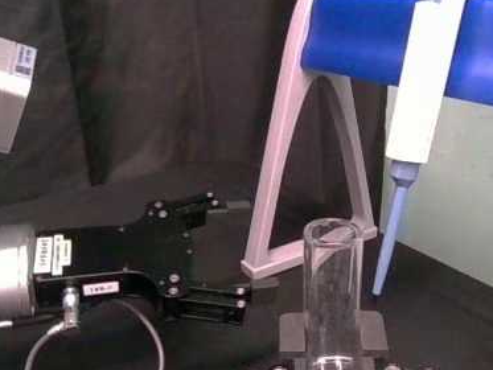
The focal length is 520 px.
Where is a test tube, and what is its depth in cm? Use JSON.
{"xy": [332, 239], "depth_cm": 13.9}
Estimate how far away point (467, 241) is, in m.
0.891
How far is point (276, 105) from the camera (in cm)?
49.6
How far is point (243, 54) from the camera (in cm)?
81.5
